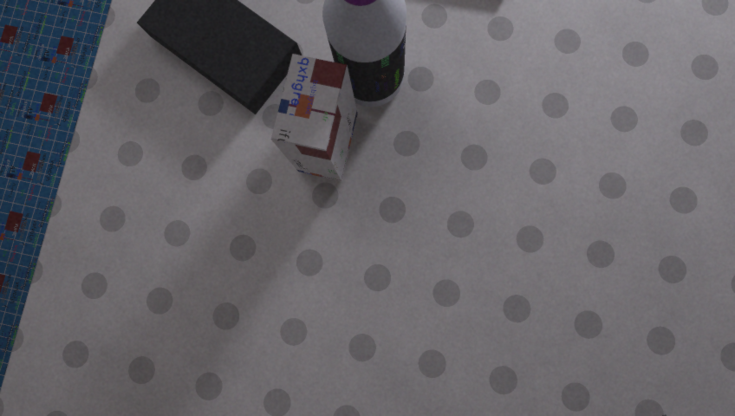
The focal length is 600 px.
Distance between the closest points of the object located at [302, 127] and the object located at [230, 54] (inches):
1.4 inches
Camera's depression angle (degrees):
82 degrees
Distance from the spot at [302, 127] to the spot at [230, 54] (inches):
5.7 inches
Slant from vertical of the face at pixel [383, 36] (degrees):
24 degrees
